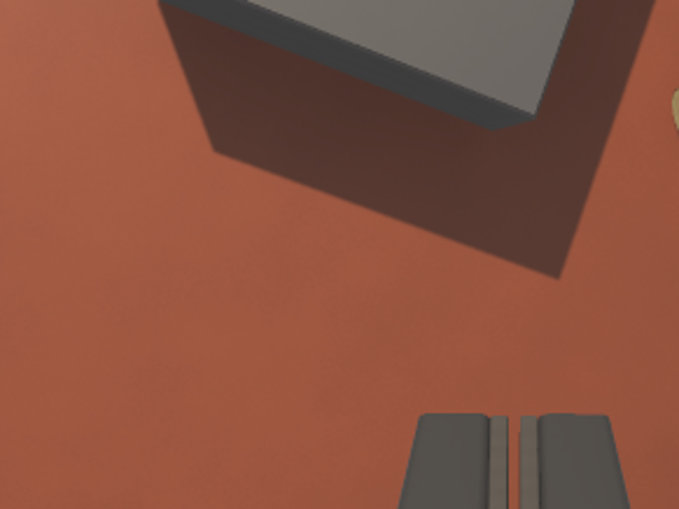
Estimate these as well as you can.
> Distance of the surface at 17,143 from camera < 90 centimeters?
Yep.
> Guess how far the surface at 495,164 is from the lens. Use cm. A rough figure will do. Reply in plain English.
The estimated depth of the surface at 495,164 from the camera is 36 centimeters.
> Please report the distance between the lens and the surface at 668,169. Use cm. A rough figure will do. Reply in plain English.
Relative to the camera, the surface at 668,169 sits at a depth of 37 centimeters.
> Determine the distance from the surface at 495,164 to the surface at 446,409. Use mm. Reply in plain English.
distance from the surface at 495,164 to the surface at 446,409 is roughly 60 millimeters
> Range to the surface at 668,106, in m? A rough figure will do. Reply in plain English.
In this image, the depth of the surface at 668,106 is roughly 0.37 meters.
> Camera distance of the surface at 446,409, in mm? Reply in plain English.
The range from the camera to the surface at 446,409 is 361 millimeters.
